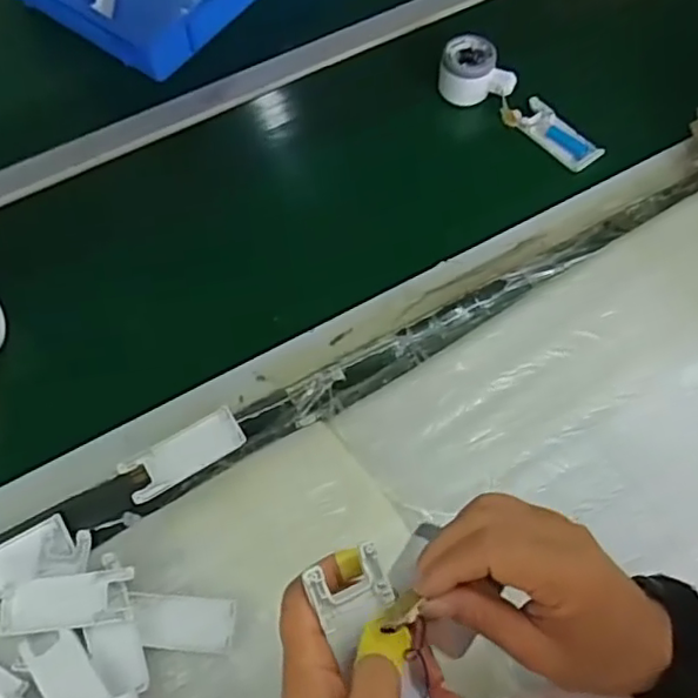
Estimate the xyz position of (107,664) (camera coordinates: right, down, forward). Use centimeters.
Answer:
(-18.0, 23.5, 50.1)

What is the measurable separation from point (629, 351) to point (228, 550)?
401 millimetres

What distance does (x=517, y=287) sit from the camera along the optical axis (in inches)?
25.77

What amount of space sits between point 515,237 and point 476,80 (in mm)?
192

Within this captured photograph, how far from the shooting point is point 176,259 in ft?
2.80

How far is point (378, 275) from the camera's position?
0.82m

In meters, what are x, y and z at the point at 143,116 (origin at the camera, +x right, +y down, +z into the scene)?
(-0.240, -0.272, 0.786)

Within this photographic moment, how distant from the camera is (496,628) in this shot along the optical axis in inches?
12.12

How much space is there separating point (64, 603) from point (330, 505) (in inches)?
8.53

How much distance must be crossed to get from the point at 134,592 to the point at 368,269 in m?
0.46

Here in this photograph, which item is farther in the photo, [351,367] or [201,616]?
[351,367]

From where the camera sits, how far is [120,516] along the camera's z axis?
1.847ft

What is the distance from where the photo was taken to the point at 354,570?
1.117ft

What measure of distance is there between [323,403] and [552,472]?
0.680ft

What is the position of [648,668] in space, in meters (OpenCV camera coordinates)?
(0.134, 0.143, 0.300)

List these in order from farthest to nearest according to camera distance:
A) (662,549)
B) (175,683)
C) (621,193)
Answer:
(621,193)
(662,549)
(175,683)

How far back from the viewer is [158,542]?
0.56m

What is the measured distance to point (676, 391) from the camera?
0.59 metres

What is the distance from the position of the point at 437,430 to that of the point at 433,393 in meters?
0.04

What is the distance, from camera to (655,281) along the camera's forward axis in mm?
664

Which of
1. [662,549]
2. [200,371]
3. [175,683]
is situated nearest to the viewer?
[175,683]

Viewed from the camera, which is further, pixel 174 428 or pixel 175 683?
pixel 174 428
